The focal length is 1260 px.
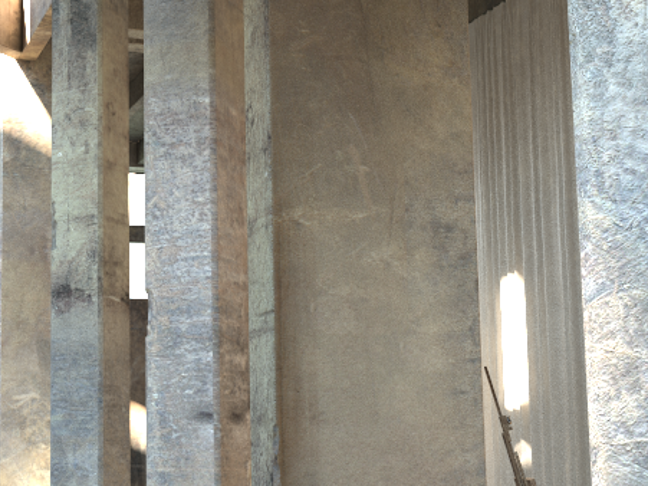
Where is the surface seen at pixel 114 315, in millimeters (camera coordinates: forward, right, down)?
(6715, -1129, 390)

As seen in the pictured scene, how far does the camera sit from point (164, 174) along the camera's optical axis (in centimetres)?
507

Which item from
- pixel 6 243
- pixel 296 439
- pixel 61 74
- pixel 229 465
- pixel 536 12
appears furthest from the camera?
pixel 536 12

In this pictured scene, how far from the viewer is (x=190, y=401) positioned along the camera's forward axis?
487 cm

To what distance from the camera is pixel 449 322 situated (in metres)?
6.19

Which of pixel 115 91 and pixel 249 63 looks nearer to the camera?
pixel 249 63

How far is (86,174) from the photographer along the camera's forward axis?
22.1 ft

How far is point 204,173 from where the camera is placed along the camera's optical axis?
500cm

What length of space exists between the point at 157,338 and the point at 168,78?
3.48ft

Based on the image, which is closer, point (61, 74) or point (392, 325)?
point (392, 325)

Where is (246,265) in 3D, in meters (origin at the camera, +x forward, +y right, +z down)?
(5.20, -0.32, 0.09)

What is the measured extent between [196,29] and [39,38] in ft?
23.9

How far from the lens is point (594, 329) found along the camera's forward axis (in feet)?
7.91

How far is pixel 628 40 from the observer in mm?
2470

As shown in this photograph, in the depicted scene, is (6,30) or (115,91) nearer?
(115,91)

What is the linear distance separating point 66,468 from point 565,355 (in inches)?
490

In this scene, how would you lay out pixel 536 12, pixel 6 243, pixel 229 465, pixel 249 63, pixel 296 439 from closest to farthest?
pixel 229 465 → pixel 296 439 → pixel 249 63 → pixel 6 243 → pixel 536 12

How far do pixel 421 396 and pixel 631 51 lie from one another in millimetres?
3761

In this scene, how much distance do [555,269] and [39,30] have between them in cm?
922

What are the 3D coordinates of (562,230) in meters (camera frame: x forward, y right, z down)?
(18.27, 3.35, -0.16)

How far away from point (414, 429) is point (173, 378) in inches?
60.7

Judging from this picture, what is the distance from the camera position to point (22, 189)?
12.4 m

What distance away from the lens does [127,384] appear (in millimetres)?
6779
